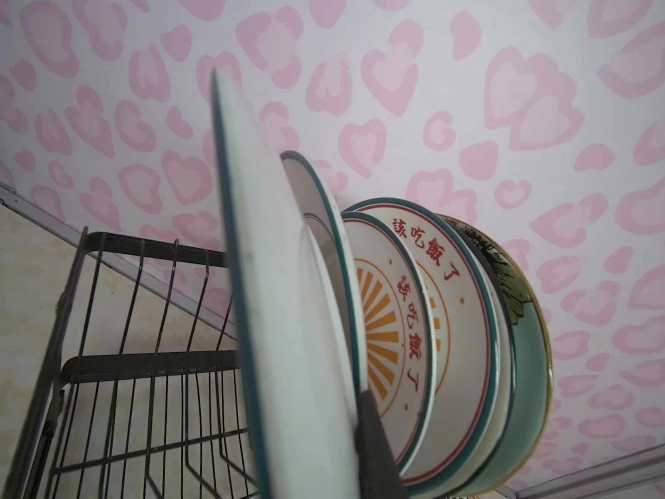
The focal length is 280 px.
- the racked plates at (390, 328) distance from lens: 16 cm.
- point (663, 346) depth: 40 cm.
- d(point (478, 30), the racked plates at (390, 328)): 30 cm.
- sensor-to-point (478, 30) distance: 28 cm.
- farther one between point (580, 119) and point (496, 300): Point (580, 119).
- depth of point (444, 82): 30 cm.
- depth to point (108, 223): 46 cm.
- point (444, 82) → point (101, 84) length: 42 cm.
